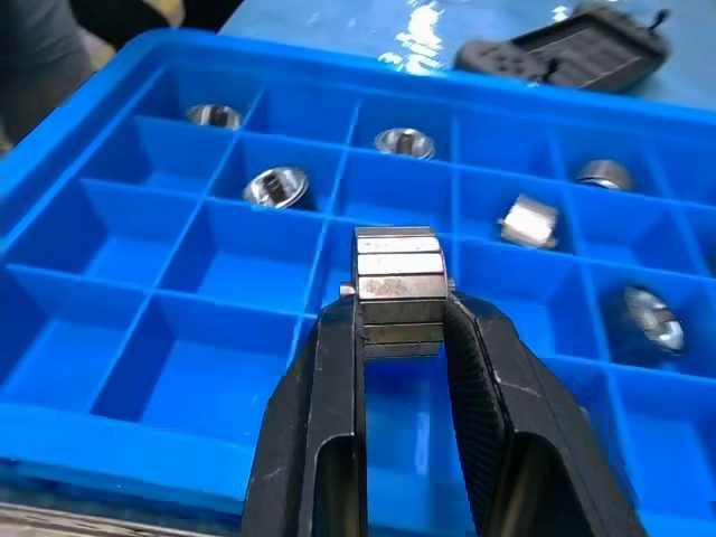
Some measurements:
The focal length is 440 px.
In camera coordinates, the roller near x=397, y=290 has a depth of 0.100 m.
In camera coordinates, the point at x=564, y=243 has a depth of 0.184 m.
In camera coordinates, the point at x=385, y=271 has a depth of 0.103 m.
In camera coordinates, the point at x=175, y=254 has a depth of 0.157 m.
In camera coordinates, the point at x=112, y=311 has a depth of 0.153 m.
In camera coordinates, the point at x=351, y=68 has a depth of 0.203 m.
